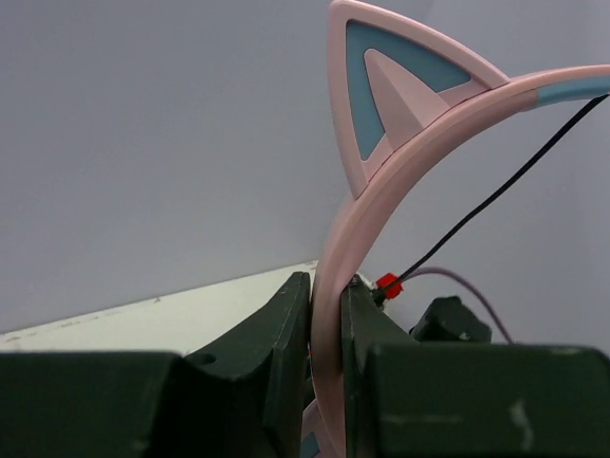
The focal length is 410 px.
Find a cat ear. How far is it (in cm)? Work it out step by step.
Location: (389, 83)
Opposite edges: (331, 6), (424, 128)
Apparent size = sqrt((424 - 331)**2 + (128 - 6)**2) = 153 px
Physical size ~ 4.0 cm
Distance = focal length * physical size / apparent size = 410 * 4.0 / 153 = 10.7 cm
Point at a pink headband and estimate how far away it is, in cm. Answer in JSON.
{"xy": [365, 231], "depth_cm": 11.9}
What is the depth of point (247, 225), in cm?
86.2
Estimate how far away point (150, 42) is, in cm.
54.5
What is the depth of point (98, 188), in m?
0.62
